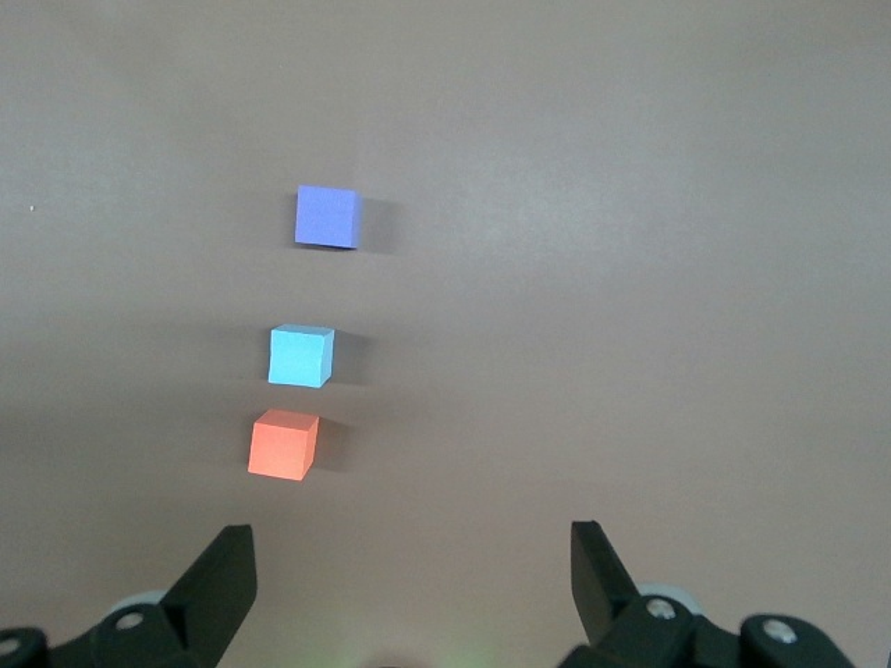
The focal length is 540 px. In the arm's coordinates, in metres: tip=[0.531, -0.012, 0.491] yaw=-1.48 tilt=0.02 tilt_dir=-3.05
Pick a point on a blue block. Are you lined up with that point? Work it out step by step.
Blue block: at (301, 351)
Where the gripper would land: (436, 331)
Gap right in the picture ≈ -0.146 m
Gap up in the picture ≈ -0.011 m
Picture right, in the arm's axes = (cos(yaw), sin(yaw)) = (cos(-1.48), sin(-1.48)) = (0.091, -0.996)
Picture up, in the arm's axes = (-sin(yaw), cos(yaw)) = (0.996, 0.091)
Move = gap right × picture right + gap up × picture up = -0.146 × (0.091, -0.996) + (-0.011) × (0.996, 0.091) = (-0.024, 0.144) m
Target = tip + move = (0.531, -0.012) + (-0.024, 0.144) = (0.507, 0.132) m
Length of the move = √((-0.024)² + 0.144²) = 0.146 m
Lined up (within 0.02 m)? 0.146 ≥ 0.02, so no
